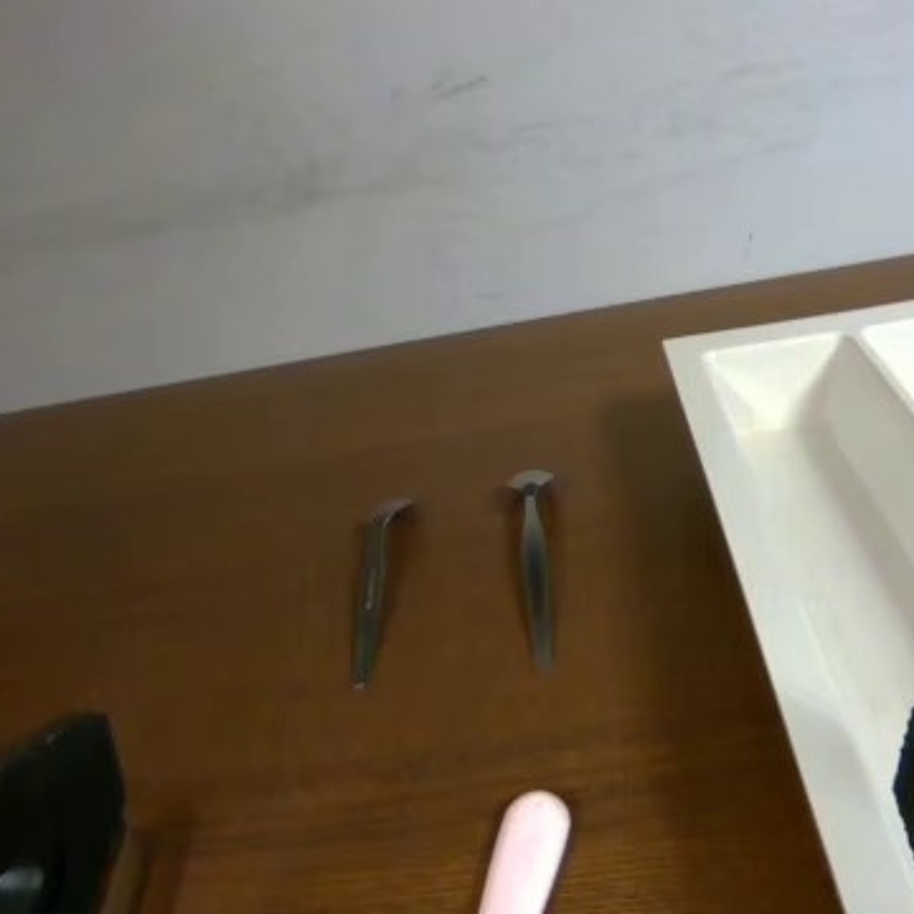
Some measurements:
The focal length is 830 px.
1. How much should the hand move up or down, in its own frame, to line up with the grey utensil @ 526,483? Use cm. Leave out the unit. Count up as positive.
-12.9
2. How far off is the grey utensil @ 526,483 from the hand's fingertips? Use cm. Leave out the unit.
33.6
